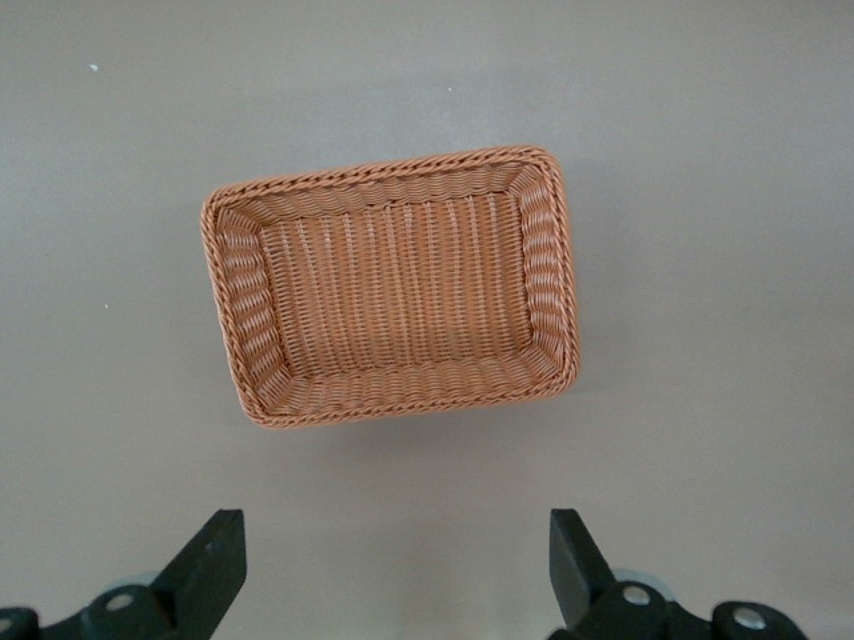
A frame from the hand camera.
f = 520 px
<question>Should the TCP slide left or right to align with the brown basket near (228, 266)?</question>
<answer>Left</answer>
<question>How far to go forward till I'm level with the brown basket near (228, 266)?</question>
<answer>351 millimeters</answer>
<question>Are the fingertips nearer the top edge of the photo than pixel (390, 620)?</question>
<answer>Yes</answer>
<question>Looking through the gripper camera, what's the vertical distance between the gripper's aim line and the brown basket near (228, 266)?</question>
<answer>Up: 91 millimeters</answer>
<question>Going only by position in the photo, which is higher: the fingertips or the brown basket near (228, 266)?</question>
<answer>The brown basket near (228, 266)</answer>
